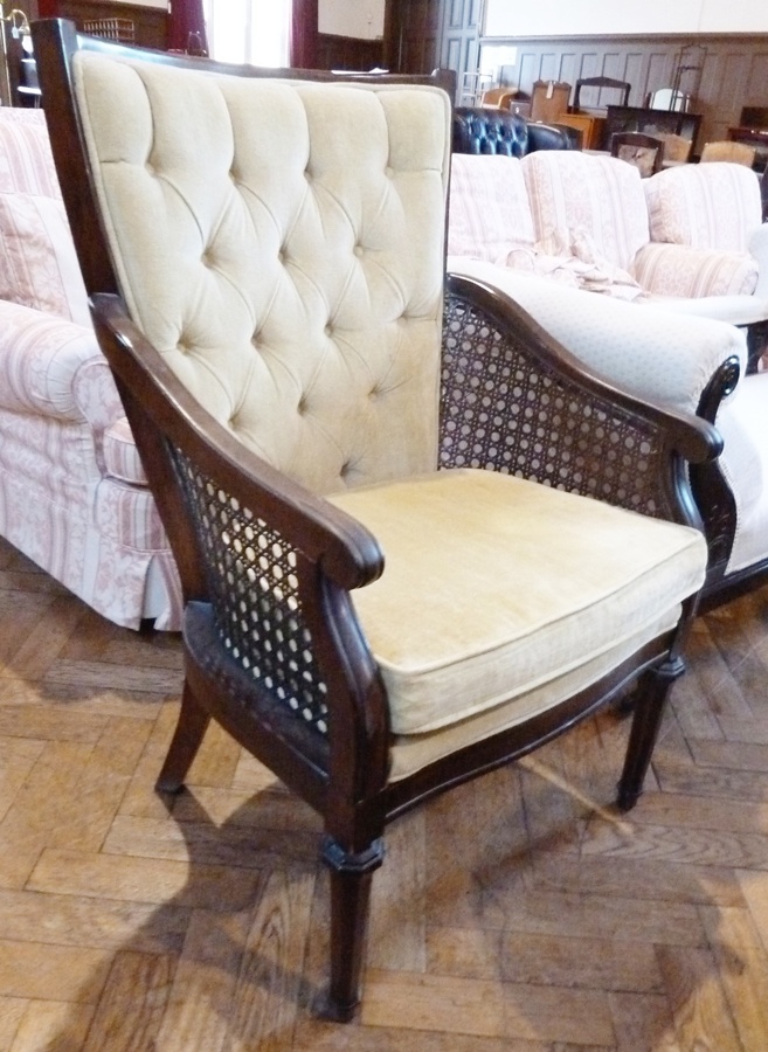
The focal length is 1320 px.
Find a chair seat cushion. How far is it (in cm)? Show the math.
Position in the image: (504, 589)
Edges: (357, 610), (704, 554)
Size in the image = sqrt((704 - 357)^2 + (610 - 554)^2) = 351 px
Physical size ≈ 46.6 cm
Depth = focal length * physical size / size in the image = 1320 * 46.6 / 351 = 175.2 cm
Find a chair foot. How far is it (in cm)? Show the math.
Position in the image: (348, 921)
Edges: (341, 1022), (353, 853)
Size in the image = sqrt((353 - 341)^2 + (1022 - 853)^2) = 169 px
Physical size ≈ 21.2 cm
Depth = focal length * physical size / size in the image = 1320 * 21.2 / 169 = 165.6 cm
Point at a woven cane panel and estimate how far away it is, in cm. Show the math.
Position in the image: (256, 597)
Edges: (177, 450), (322, 733)
Size in the image = sqrt((322 - 177)^2 + (733 - 450)^2) = 318 px
Physical size ≈ 40.6 cm
Depth = focal length * physical size / size in the image = 1320 * 40.6 / 318 = 168.5 cm
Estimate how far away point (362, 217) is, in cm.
206.2
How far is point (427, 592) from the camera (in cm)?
169.3
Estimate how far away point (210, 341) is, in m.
1.88
